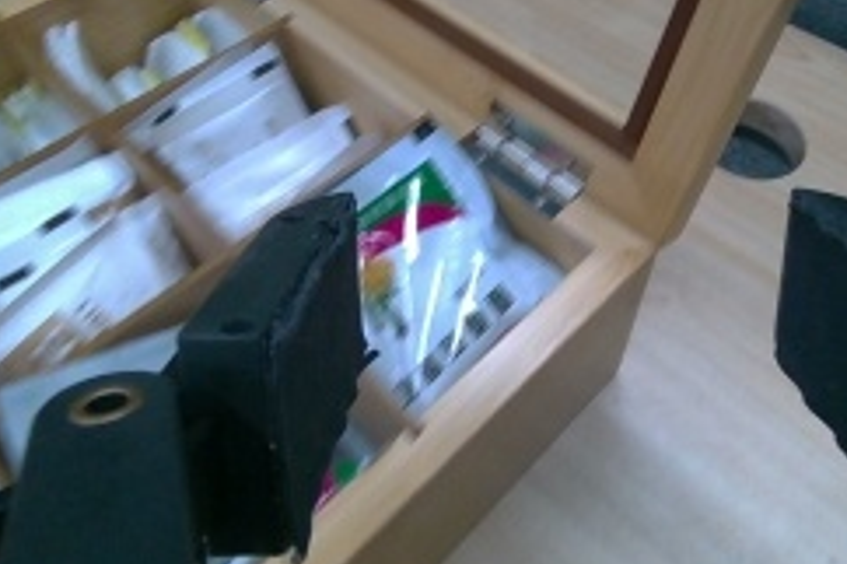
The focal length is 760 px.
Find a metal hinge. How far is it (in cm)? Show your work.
Position in the image: (509, 145)
Edge pixels: (508, 186), (545, 136)
Apparent span = sqrt((545 - 508)**2 + (186 - 136)**2) = 62 px
Actual span ~ 1.8 cm
Distance = focal length * actual span / apparent span = 760 * 1.8 / 62 = 22.1 cm
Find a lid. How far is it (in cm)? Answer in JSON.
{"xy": [614, 47], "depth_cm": 37.3}
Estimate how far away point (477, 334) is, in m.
0.211
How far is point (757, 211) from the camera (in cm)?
31.1
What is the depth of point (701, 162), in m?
0.195
